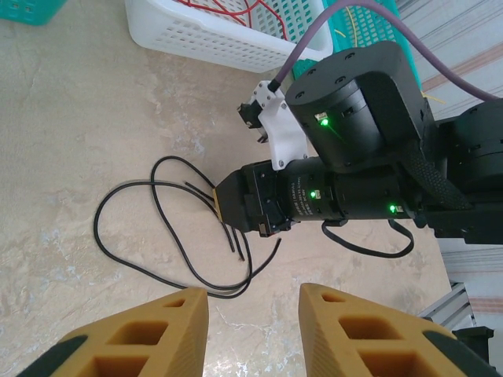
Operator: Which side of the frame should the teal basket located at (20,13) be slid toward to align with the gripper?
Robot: right
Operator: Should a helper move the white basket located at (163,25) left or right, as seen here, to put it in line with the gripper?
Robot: right
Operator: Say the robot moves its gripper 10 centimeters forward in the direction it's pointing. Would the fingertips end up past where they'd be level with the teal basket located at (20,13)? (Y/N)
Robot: N.
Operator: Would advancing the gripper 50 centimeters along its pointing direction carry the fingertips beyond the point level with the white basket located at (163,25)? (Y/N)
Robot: Y.
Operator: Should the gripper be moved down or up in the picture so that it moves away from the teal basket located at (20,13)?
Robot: down
